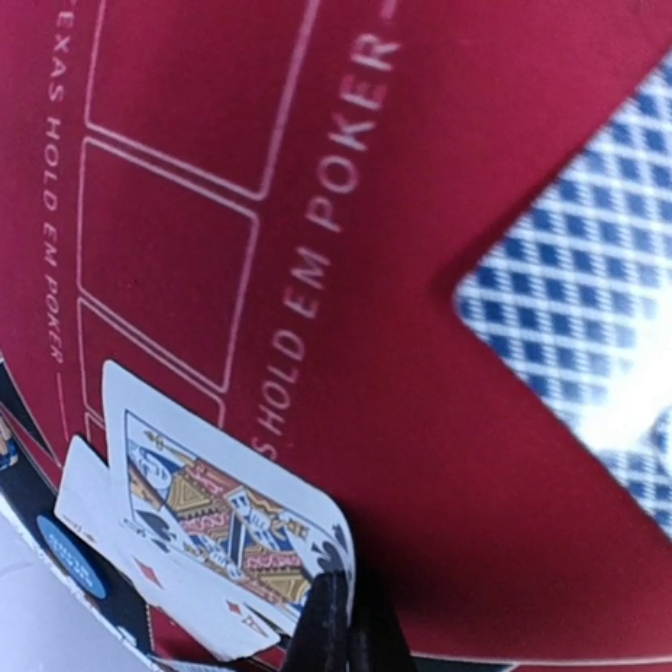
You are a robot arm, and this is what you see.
Interpolating halfway from the blue disc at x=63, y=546 toward the face-up card at x=236, y=520, is the new point to the left or right of where you started? Format: JSON
=> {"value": "right"}
If the two objects were slid sideways until they lined up along the camera's line of sight, which would block the other from view, the blue disc or the face-up card at x=236, y=520? Format: JSON
=> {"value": "the face-up card"}
To centre the blue disc, which direction would be productive to pan, right or left? Format: JSON
=> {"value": "left"}
Suppose a depth sensor's output is colored so far things are bright and near things are dark. Which of the face-up card at x=236, y=520 or the blue disc shows up brighter? Format: JSON
=> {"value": "the blue disc"}
